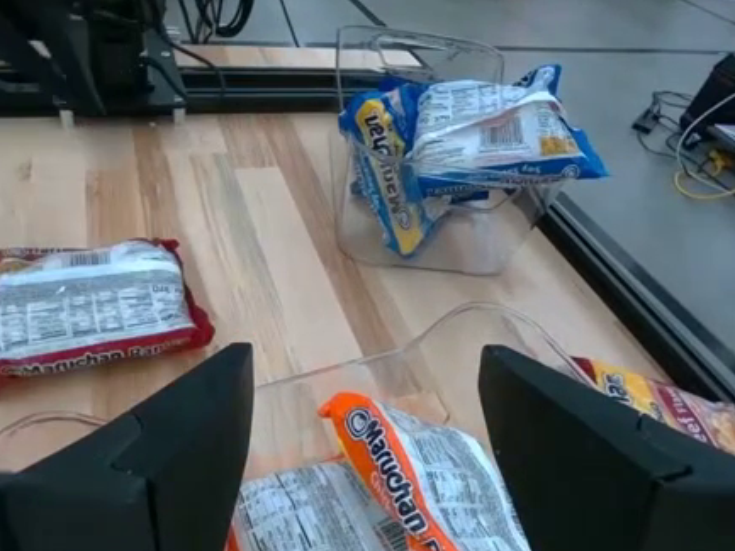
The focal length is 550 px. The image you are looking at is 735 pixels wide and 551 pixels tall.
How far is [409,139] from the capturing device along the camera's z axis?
44.1cm

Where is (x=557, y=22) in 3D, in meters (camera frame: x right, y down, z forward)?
(1.421, -1.907, 4.245)

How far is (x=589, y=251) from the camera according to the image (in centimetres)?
52.0

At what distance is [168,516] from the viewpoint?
2.39 inches

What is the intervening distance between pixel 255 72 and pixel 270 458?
50.7 cm

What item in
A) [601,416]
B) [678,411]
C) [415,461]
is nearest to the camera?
[601,416]

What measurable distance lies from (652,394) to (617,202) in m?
2.388

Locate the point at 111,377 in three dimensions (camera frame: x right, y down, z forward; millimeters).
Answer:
(-158, 63, 327)

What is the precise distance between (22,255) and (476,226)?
32.7 cm

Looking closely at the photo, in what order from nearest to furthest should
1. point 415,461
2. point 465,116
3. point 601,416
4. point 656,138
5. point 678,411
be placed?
point 601,416, point 415,461, point 678,411, point 465,116, point 656,138

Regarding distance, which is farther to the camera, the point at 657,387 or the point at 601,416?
the point at 657,387

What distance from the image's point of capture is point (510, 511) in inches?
9.80

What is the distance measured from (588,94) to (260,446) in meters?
3.633

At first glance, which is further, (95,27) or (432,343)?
(95,27)

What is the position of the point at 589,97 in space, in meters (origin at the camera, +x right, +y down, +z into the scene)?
(1.325, -1.071, 3.406)

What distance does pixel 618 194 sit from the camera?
8.578 feet

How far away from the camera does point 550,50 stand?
374.1 cm

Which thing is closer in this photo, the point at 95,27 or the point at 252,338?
the point at 252,338

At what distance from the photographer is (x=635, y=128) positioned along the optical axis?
322.3 centimetres

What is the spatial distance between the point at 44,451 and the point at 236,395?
25.9 centimetres

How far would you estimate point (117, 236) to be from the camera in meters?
0.421

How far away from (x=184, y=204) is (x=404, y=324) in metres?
0.217

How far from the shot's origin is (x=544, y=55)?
3639mm
